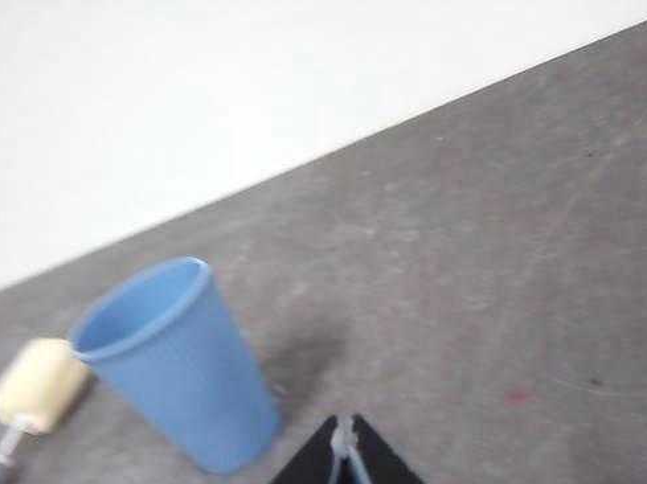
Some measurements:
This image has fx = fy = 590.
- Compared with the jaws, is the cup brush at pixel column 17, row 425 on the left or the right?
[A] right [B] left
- B
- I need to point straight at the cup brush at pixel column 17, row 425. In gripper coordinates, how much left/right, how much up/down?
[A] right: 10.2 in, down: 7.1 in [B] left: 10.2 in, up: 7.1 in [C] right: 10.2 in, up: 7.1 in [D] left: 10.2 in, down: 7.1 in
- D
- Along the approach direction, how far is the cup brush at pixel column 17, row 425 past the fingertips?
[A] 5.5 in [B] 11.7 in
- B
